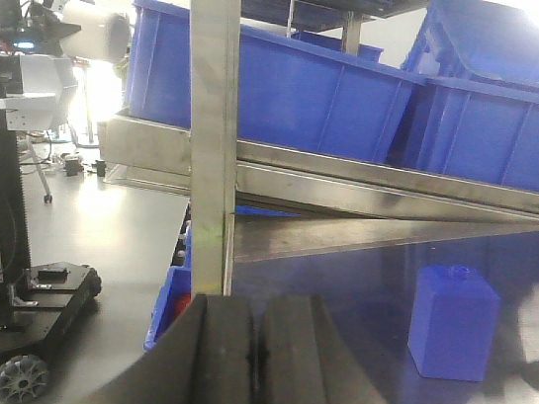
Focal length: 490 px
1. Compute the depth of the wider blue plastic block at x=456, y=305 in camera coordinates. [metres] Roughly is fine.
about 0.33 m
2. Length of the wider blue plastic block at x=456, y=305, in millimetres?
about 79 mm
